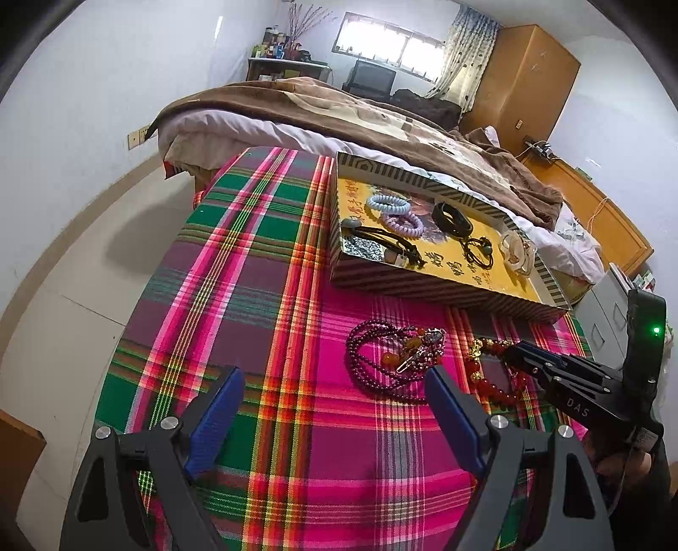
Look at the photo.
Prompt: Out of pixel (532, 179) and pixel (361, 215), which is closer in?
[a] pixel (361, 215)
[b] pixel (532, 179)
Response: [a] pixel (361, 215)

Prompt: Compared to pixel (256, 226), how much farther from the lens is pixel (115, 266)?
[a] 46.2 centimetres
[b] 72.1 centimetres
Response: [a] 46.2 centimetres

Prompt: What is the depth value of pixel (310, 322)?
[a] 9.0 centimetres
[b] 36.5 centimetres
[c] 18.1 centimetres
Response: [c] 18.1 centimetres

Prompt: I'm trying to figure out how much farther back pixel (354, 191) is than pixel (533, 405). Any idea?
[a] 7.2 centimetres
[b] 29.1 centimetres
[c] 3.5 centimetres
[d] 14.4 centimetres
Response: [d] 14.4 centimetres

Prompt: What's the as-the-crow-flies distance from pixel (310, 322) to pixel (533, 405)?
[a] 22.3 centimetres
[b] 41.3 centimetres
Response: [a] 22.3 centimetres

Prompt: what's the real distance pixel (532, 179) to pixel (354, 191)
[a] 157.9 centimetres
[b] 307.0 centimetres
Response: [a] 157.9 centimetres

